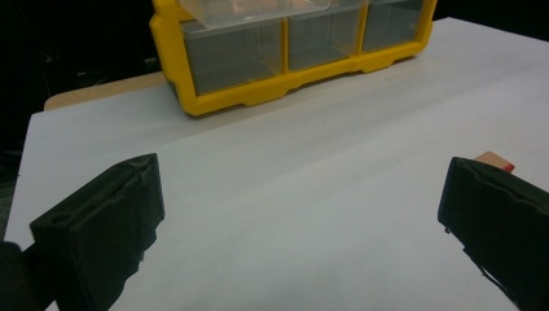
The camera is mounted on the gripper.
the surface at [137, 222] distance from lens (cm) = 7.3
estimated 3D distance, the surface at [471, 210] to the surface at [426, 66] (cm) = 42.8
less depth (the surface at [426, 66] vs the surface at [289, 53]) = surface at [289, 53]
